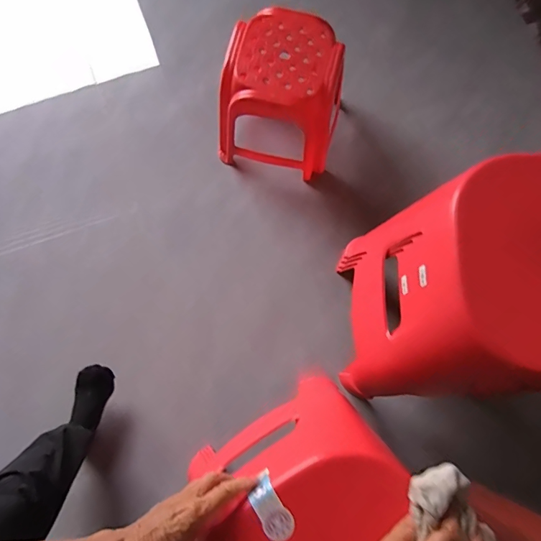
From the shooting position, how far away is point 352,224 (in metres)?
1.12

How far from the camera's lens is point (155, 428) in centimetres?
99.8

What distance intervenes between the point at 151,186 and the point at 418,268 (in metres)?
0.80

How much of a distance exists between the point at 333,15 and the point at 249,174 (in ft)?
2.00

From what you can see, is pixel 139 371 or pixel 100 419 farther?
pixel 139 371

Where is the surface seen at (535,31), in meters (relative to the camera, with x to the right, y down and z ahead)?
(0.798, -0.719, 1.292)

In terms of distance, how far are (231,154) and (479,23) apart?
91.1cm

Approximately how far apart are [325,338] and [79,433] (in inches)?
23.16

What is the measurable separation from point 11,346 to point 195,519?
90.8 centimetres

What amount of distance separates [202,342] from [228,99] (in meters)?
0.59

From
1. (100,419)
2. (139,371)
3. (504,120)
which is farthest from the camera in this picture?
(504,120)

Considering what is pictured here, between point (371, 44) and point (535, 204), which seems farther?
point (371, 44)

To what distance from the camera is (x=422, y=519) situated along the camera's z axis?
0.40 m

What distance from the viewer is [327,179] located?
1.15m

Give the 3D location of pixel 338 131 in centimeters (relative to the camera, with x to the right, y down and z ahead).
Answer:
(18.4, -37.7, 116.2)

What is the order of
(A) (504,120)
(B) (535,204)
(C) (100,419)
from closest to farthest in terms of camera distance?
(B) (535,204) → (C) (100,419) → (A) (504,120)

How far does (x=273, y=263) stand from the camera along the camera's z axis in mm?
1125

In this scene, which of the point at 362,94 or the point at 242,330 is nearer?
the point at 242,330

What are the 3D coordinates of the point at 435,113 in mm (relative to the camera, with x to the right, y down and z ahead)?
(483, -458, 1244)

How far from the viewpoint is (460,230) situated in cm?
51.6

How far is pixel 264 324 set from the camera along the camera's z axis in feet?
3.58

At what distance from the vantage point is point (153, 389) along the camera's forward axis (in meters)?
1.03

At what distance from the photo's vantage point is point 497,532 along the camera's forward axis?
575 millimetres
